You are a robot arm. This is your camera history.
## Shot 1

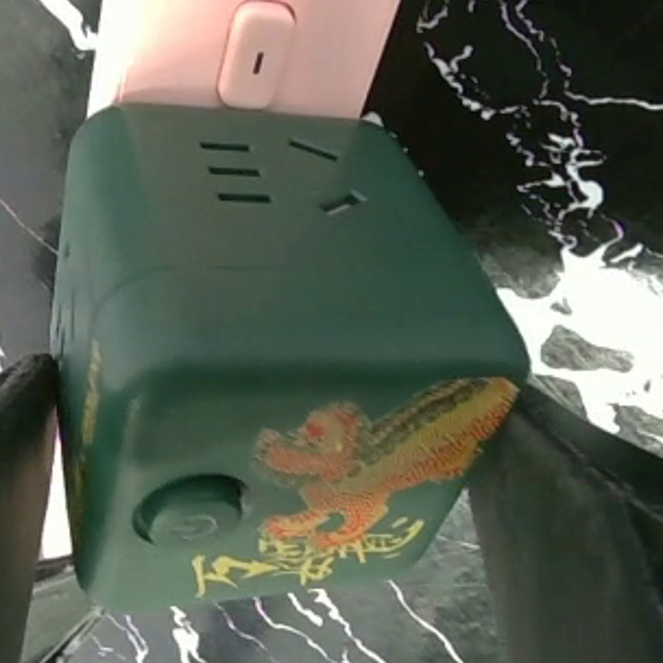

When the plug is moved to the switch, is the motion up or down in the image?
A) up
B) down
A)
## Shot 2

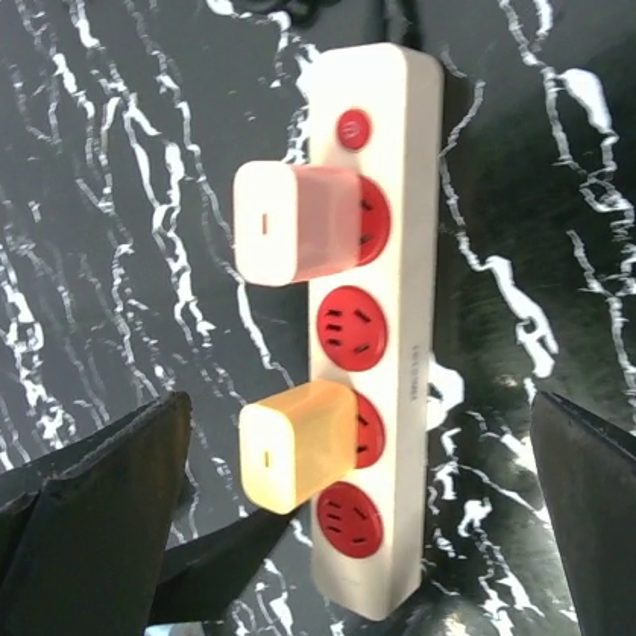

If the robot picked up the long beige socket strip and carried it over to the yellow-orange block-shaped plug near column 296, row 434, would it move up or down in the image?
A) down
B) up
A)
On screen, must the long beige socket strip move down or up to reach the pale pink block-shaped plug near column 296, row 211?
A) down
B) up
A)
